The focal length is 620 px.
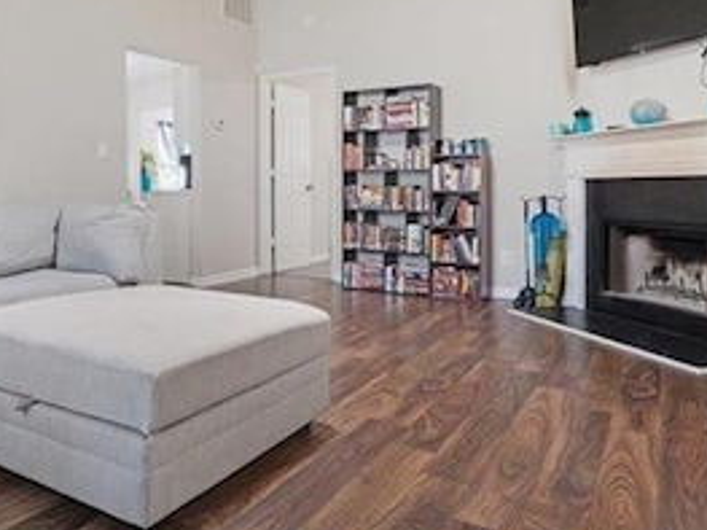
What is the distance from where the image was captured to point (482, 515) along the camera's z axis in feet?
5.89

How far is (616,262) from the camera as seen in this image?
430 cm

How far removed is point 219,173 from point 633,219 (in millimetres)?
3147

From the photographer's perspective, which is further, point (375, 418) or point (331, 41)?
point (331, 41)

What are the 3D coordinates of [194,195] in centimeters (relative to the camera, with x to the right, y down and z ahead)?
(-141, -62, 513)

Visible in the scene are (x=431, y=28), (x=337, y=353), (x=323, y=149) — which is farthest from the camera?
(x=323, y=149)

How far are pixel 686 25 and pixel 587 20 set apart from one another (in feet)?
2.47

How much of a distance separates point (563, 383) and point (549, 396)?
0.21 m

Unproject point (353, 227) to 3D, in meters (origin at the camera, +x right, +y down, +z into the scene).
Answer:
(-0.08, -0.36, 5.44)

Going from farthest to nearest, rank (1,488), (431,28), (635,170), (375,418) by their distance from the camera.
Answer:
(431,28)
(635,170)
(375,418)
(1,488)

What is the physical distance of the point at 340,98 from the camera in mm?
5367

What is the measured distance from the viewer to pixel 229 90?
17.6 ft

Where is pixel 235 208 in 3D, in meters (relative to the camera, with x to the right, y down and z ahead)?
(-1.14, -0.54, 5.52)

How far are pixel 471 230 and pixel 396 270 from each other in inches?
27.6

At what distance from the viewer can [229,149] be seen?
213 inches

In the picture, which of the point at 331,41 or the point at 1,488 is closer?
the point at 1,488

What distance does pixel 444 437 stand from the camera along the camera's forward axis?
7.49 feet

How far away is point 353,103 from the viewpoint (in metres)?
5.35

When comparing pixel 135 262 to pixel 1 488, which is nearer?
pixel 1 488

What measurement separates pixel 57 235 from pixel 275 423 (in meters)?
2.25

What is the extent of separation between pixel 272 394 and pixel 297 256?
4604 mm

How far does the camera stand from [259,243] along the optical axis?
5864mm

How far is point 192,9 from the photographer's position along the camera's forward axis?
490cm
